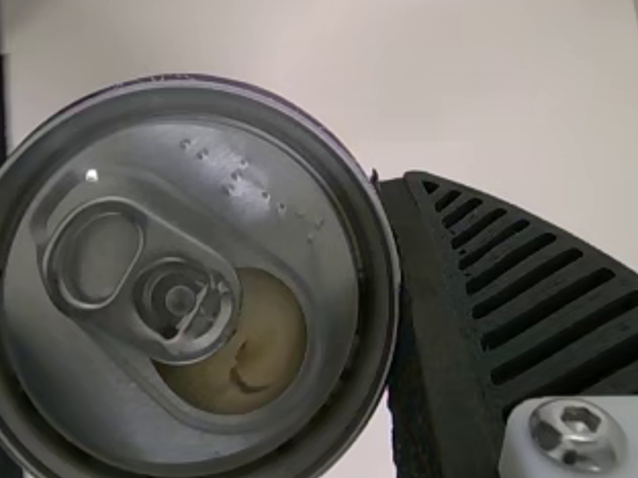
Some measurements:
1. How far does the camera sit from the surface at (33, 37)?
33.5 cm
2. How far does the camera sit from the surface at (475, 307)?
9.2 cm
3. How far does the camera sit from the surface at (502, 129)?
37.2 cm
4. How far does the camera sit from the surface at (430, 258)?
9.9 cm
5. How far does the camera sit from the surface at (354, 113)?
35.9 cm
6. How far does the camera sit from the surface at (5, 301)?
9.6 cm
